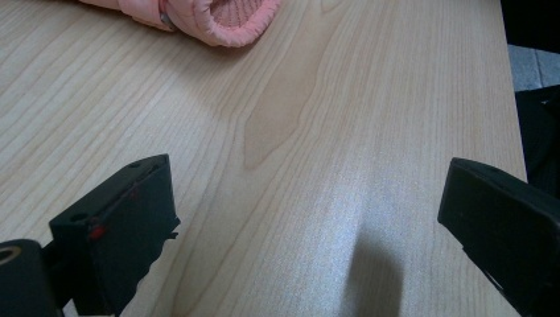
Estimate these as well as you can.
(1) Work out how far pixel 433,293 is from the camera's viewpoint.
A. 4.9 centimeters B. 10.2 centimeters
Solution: B
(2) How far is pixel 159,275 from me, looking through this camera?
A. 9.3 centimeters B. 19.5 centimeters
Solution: A
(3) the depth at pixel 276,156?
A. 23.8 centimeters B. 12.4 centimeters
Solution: B
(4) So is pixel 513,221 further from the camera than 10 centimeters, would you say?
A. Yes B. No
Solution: B
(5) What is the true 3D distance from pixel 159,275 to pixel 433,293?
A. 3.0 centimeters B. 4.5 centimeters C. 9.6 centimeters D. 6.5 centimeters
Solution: C
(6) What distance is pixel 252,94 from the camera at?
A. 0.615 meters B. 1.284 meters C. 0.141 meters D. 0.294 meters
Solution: C
